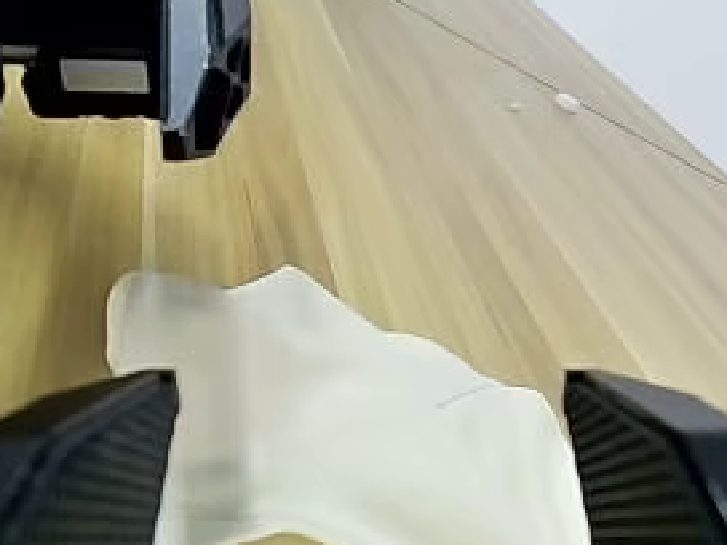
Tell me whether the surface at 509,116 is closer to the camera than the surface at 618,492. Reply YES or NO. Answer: NO.
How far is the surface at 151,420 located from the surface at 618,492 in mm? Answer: 52
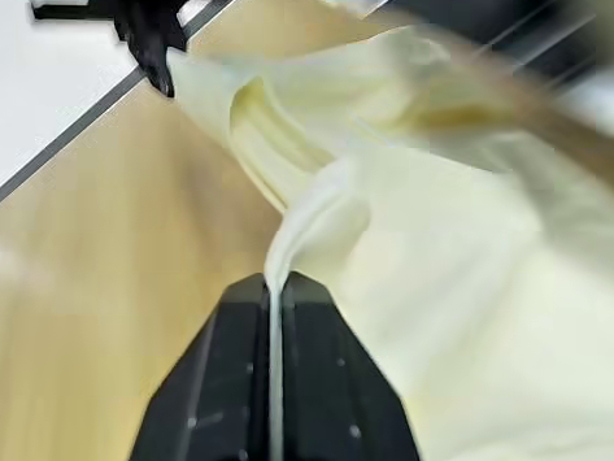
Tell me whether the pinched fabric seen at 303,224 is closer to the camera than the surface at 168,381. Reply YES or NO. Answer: NO.
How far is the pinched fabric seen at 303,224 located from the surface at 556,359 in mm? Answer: 162
